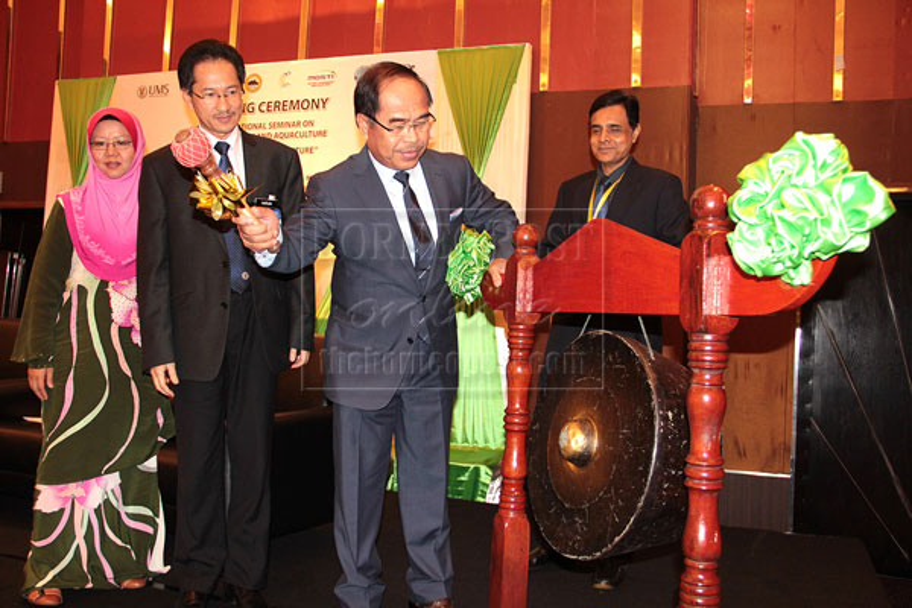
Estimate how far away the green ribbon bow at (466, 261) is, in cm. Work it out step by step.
Edges: (482, 231), (464, 304)
Real size ≈ 20.5 cm
Size in pixels = √((482 − 464)² + (304 − 231)²) = 75 px
Focal length ≈ 790 px
Depth = focal length × real size ÷ size in pixels = 790 × 20.5 ÷ 75 = 215.9 cm
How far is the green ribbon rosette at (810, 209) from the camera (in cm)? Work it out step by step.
Edges: (736, 265), (870, 174)
Real size ≈ 26.5 cm
Size in pixels = √((870 − 736)² + (265 − 174)²) = 162 px
Depth = focal length × real size ÷ size in pixels = 790 × 26.5 ÷ 162 = 129.2 cm
